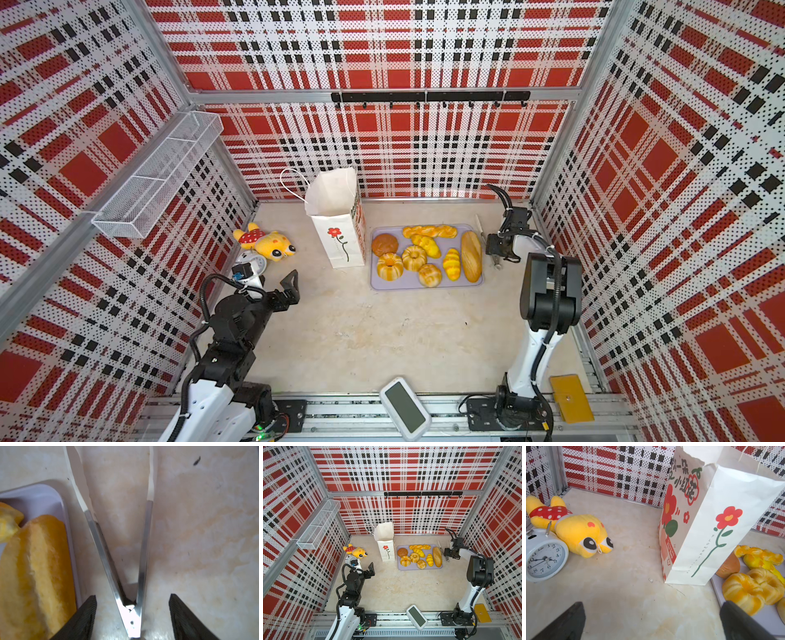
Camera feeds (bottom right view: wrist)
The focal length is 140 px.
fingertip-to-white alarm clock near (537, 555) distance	259 mm
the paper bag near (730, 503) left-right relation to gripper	right
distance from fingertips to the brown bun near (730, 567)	352 mm
